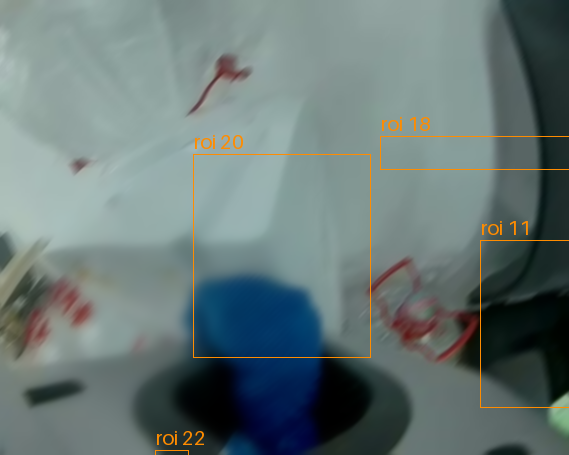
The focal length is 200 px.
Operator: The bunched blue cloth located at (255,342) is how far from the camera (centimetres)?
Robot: 6.8 centimeters
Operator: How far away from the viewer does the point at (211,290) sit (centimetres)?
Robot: 8.0 centimeters
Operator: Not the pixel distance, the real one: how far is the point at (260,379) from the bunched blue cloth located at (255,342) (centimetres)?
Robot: 1.4 centimeters
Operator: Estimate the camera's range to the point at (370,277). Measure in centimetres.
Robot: 50.3 centimeters
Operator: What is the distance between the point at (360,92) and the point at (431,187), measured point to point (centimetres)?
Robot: 20.3 centimeters
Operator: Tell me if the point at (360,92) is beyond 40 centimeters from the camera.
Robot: no
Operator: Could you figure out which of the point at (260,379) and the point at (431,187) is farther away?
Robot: the point at (431,187)
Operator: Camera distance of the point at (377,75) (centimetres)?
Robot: 21.9 centimeters
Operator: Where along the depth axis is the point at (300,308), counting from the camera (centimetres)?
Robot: 7.8 centimeters
